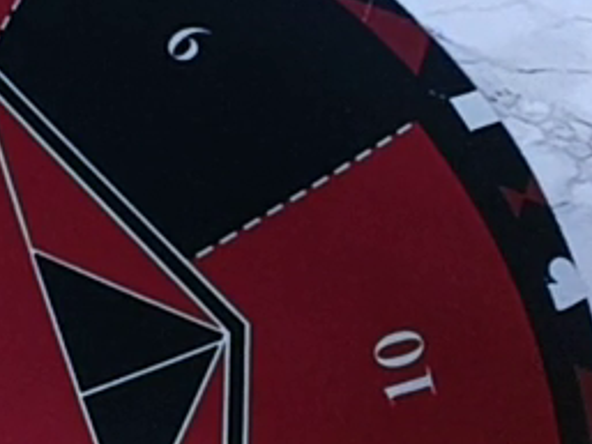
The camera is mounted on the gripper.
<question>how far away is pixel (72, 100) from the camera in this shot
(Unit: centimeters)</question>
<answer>22.7 centimeters</answer>
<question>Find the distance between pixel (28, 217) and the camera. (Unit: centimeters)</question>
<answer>21.5 centimeters</answer>
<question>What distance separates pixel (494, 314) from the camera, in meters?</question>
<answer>0.220 meters</answer>
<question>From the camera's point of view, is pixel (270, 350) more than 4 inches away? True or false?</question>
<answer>true</answer>
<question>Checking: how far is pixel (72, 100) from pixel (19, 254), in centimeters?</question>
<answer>4.9 centimeters</answer>
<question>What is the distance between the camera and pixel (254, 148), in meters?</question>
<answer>0.228 meters</answer>
